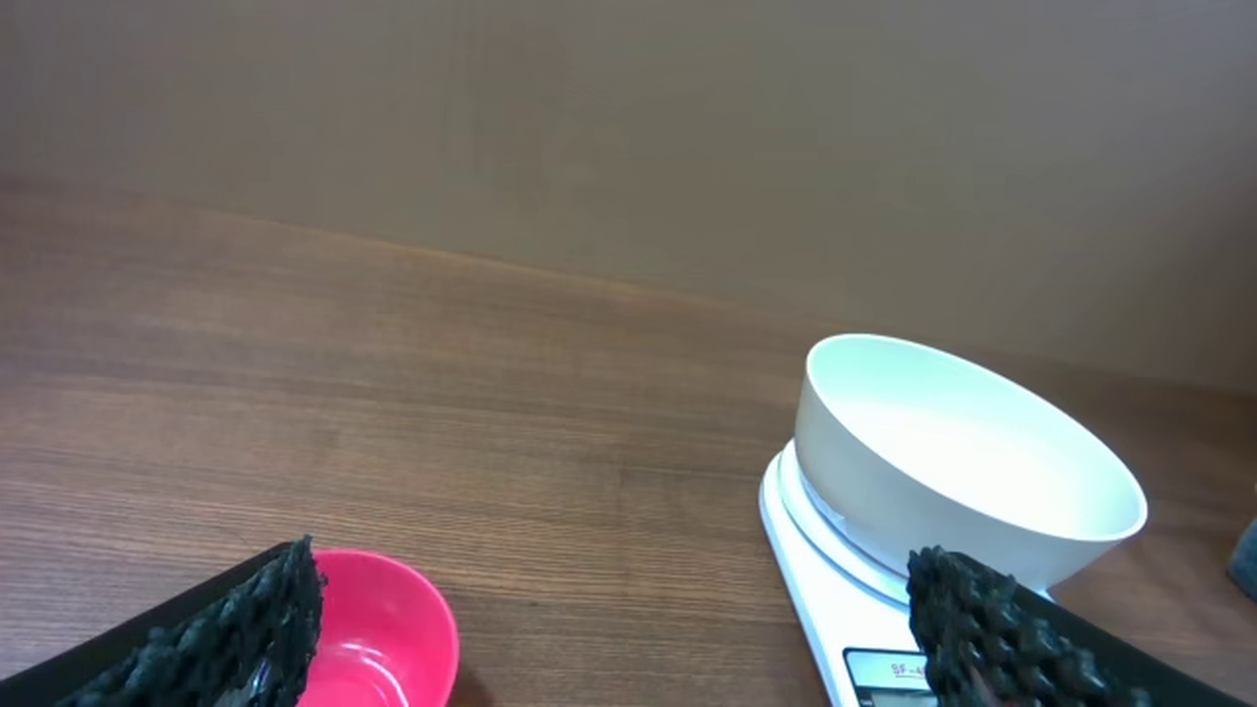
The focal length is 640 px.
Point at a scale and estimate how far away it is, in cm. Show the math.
Location: (849, 592)
Endpoints: (792, 600), (882, 565)
Size in pixels = √((882 - 792)² + (600 - 565)²) = 97 px
Real size ≈ 4.6 cm
Depth = focal length × real size / size in pixels = 640 × 4.6 / 97 = 30.4 cm
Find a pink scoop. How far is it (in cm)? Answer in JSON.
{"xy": [385, 660], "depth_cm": 23.9}
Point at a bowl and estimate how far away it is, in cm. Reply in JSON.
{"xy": [949, 462], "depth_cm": 39.4}
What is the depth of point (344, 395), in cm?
38.0
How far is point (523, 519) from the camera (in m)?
0.329
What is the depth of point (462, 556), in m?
0.300
